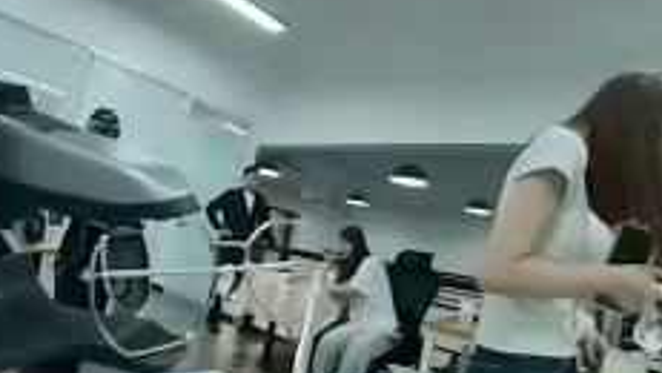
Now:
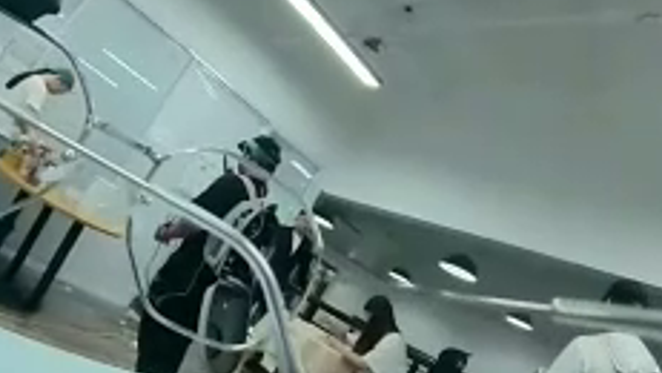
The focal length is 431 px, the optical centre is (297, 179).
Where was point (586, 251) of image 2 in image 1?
[522, 131]
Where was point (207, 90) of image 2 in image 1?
[118, 80]
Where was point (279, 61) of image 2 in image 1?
[180, 31]
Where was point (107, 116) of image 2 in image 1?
hidden
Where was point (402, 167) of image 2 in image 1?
[329, 100]
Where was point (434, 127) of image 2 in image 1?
[348, 53]
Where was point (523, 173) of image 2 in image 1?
[444, 74]
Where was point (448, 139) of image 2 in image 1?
[365, 60]
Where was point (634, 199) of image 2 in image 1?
[553, 71]
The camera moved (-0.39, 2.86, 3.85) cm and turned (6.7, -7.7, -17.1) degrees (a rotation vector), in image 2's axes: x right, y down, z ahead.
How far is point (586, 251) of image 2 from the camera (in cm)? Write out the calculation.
Match in image 1: (522, 131)
Lens distortion: too large to triangulate
Estimated depth ≈ 285.1 cm
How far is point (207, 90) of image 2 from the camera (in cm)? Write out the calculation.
Match in image 1: (118, 80)
Lens distortion: too large to triangulate
Estimated depth ≈ 434.2 cm
